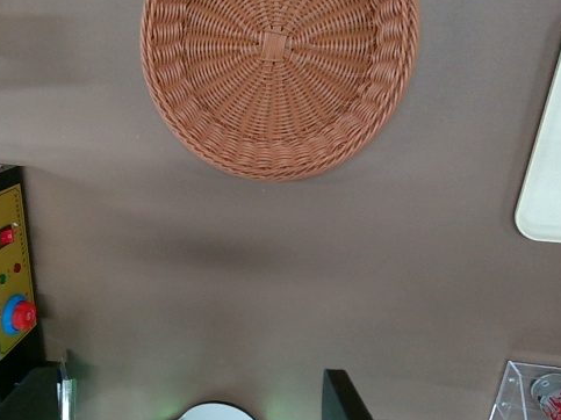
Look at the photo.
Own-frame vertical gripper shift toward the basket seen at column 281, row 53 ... up
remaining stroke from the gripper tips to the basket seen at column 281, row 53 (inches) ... 15.6
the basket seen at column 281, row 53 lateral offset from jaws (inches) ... 3.1 right
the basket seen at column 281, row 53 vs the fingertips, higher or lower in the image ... higher
